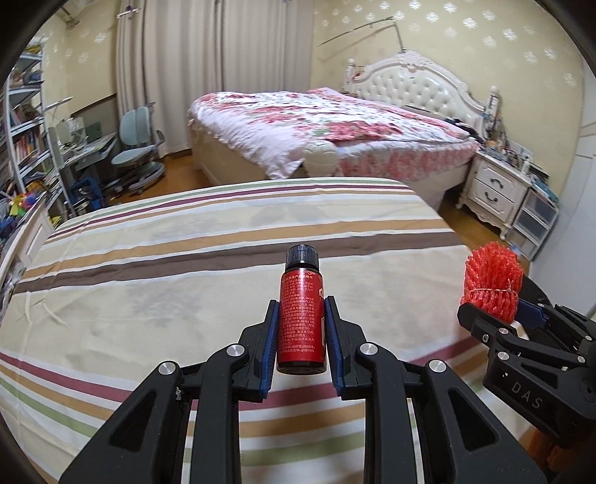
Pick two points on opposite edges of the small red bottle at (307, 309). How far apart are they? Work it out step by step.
Real span ≈ 2.2 cm
Endpoints: (279, 310), (324, 309)
Apparent span = √((324 - 279)² + (310 - 309)²) = 45 px
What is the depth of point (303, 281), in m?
0.113
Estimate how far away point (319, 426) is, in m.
0.115
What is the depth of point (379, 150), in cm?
68.4
